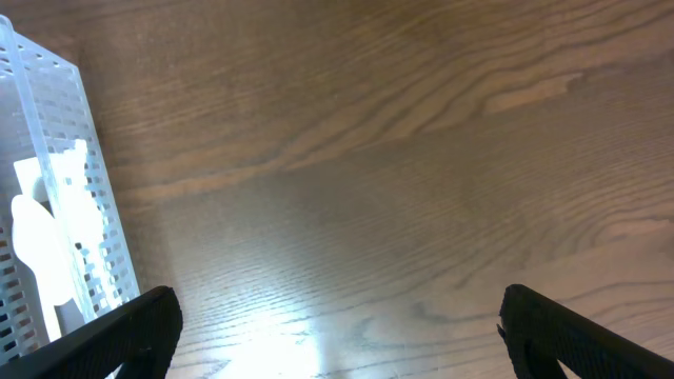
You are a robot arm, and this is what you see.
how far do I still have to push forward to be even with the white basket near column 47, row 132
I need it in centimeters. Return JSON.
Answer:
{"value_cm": 19.9}
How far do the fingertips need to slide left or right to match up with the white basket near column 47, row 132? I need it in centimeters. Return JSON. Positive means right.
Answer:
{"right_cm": -23.7}
